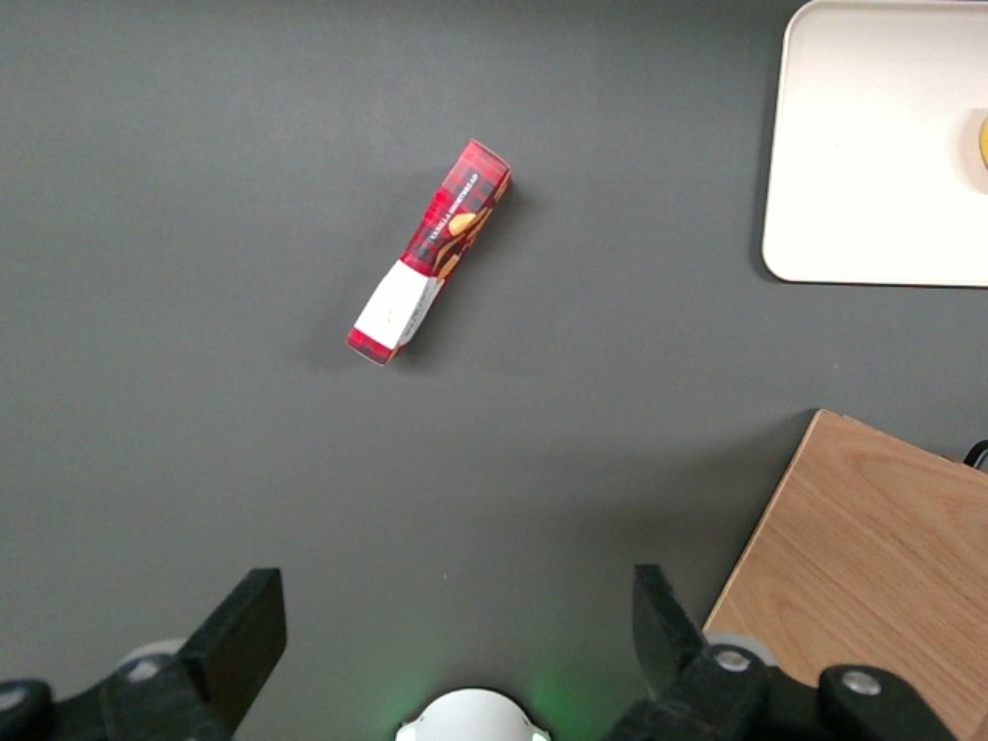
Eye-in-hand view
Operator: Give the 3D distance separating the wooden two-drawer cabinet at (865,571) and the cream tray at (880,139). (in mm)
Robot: 418
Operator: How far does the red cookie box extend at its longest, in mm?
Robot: 204
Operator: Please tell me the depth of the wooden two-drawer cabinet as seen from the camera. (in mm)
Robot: 489
